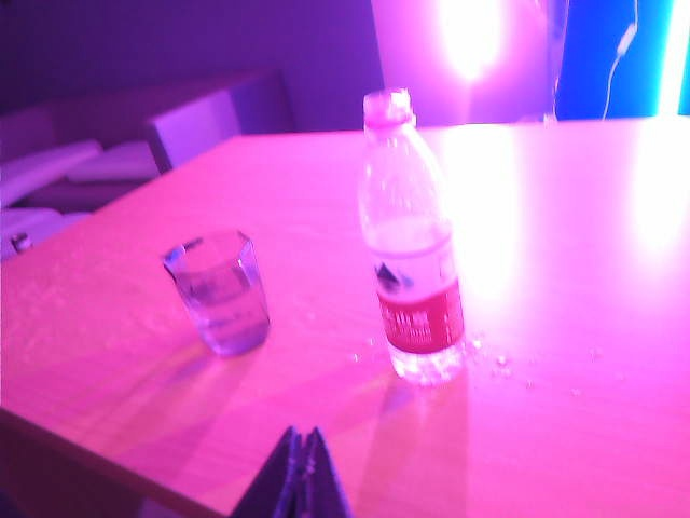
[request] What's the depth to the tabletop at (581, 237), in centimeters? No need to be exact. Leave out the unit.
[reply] 54
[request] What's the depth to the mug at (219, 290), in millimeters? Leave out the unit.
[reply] 438
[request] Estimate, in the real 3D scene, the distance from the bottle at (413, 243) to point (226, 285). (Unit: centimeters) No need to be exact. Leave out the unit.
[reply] 19
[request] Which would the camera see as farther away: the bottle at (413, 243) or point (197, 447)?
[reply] point (197, 447)
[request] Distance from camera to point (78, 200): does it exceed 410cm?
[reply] No
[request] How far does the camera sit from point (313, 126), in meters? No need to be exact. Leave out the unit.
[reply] 2.47
